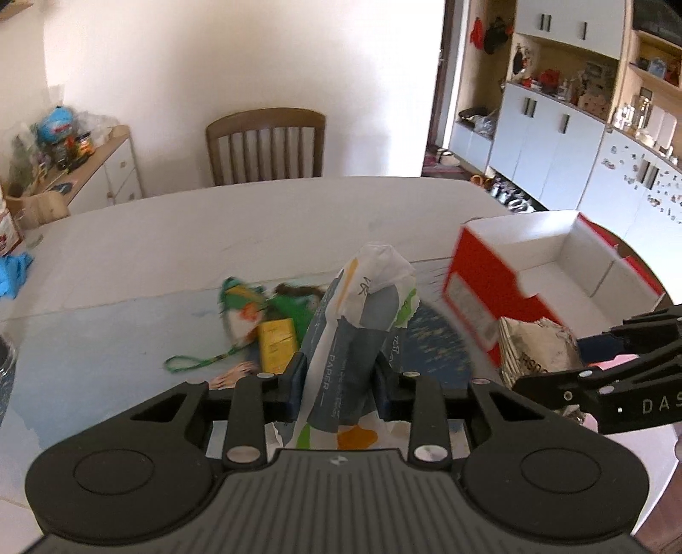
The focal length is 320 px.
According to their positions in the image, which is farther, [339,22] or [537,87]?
[537,87]

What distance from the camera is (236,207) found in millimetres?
551

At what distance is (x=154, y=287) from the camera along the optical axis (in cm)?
39.4

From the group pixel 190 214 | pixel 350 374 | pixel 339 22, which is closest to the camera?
pixel 350 374

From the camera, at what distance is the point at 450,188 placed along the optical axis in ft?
2.183

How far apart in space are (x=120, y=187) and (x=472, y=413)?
3.879 ft

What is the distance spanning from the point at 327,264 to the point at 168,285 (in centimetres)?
22.6

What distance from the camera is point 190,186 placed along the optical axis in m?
1.206

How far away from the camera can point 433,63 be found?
1103mm

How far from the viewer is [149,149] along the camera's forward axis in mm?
1037

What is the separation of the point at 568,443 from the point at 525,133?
103.37 inches

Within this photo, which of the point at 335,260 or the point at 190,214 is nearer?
the point at 335,260

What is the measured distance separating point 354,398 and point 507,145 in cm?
272.8

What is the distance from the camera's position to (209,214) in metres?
0.530

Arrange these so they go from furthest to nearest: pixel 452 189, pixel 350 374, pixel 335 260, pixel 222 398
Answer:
pixel 452 189, pixel 335 260, pixel 350 374, pixel 222 398

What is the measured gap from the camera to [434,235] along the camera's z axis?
20.52 inches

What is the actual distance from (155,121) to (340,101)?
0.745 metres

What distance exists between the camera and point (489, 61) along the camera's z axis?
230.0cm

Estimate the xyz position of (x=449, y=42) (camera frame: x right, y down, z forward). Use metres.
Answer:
(1.065, -2.302, 2.275)

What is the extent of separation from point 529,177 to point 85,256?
2.623m

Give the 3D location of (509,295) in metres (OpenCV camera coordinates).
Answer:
(0.171, 0.011, 0.289)

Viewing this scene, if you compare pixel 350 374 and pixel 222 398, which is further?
pixel 350 374

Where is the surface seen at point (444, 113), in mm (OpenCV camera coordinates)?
(1063, -1699, 2755)
